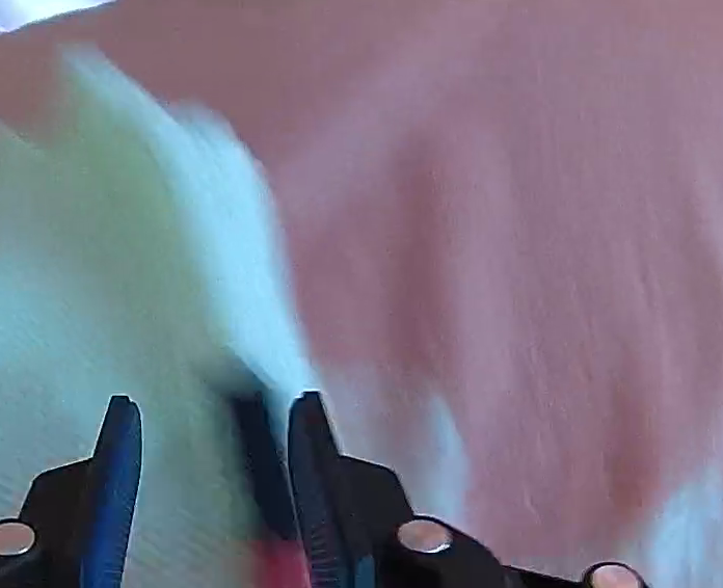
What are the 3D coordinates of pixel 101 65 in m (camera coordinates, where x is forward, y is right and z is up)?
(0.313, -0.137, 0.124)

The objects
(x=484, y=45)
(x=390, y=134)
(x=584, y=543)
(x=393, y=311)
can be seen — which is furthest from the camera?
(x=484, y=45)

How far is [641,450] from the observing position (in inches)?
7.80

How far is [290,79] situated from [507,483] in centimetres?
21.0

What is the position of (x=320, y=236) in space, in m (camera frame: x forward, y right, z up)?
(0.248, -0.016, 0.022)

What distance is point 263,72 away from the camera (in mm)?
305

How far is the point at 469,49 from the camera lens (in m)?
0.318

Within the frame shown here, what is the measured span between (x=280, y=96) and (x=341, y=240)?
90 mm

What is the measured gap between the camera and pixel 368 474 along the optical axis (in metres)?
0.099

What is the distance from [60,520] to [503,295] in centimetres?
18.4

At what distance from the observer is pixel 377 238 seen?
9.77 inches

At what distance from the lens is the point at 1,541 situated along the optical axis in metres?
0.071

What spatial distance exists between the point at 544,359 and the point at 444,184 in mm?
86

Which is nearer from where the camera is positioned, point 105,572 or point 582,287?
point 105,572

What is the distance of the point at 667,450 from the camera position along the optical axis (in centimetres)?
19.8

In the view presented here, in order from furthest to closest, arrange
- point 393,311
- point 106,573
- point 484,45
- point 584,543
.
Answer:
point 484,45 > point 393,311 > point 584,543 > point 106,573

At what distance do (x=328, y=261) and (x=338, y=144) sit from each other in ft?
0.202

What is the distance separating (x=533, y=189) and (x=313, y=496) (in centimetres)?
20.1

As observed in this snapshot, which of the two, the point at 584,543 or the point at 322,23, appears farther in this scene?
the point at 322,23

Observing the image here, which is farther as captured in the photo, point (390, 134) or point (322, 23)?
point (322, 23)

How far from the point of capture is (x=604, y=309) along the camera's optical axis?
9.14 inches

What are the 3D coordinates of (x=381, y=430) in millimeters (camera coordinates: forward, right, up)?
(202, 7, -43)

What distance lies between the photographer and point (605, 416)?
0.206 metres
